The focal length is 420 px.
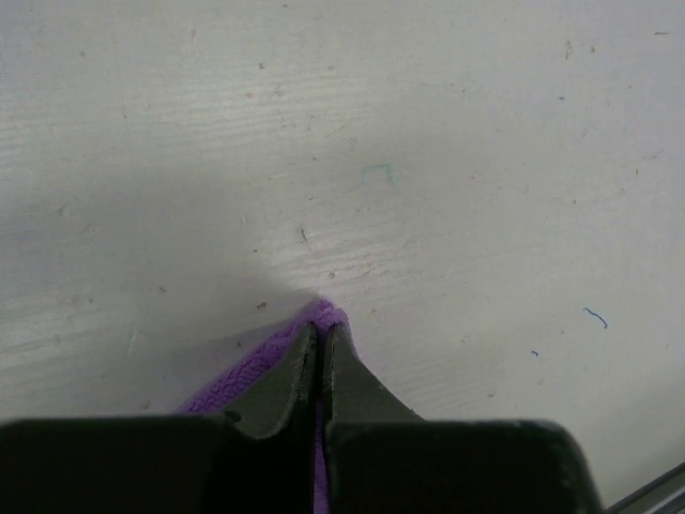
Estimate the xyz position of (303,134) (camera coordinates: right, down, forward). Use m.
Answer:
(-0.016, -0.043, 0.143)

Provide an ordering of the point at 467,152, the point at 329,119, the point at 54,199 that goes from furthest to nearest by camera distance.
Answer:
the point at 467,152, the point at 329,119, the point at 54,199

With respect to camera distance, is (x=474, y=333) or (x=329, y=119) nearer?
(x=329, y=119)

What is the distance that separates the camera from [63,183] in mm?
119

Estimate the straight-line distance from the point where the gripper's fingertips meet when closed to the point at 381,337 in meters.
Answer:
0.03

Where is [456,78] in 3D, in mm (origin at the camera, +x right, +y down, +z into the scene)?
(42, -71, 163)

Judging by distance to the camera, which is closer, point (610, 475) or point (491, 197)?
point (491, 197)

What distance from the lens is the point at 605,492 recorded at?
25.4 centimetres

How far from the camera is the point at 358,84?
14.7cm

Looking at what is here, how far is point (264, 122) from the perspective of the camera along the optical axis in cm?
13.7

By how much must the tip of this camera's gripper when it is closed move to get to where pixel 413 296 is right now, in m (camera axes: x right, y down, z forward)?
(0.035, -0.010, 0.024)

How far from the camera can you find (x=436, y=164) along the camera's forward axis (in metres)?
0.17

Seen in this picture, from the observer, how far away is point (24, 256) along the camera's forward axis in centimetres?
11.8

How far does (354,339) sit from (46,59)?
0.13m

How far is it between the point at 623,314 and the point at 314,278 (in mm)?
183

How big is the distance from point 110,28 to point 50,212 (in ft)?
0.18

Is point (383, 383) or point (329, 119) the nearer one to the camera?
point (329, 119)

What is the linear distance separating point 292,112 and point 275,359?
0.09 meters

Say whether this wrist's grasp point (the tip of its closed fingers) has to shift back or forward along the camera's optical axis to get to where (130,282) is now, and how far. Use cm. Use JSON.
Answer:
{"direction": "back", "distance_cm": 1.8}

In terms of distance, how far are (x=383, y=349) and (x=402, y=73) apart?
0.11m

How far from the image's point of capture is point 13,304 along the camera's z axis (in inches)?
4.68

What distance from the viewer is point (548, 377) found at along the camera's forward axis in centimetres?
21.4

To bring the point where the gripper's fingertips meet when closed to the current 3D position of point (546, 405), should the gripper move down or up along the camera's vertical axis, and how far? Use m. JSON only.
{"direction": "down", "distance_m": 0.052}

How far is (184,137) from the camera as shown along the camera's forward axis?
12.9 cm

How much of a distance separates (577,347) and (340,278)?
0.14m

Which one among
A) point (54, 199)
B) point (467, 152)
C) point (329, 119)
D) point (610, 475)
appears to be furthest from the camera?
point (610, 475)

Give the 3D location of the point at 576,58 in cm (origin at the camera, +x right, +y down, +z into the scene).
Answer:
(10.1, -9.0, 18.4)
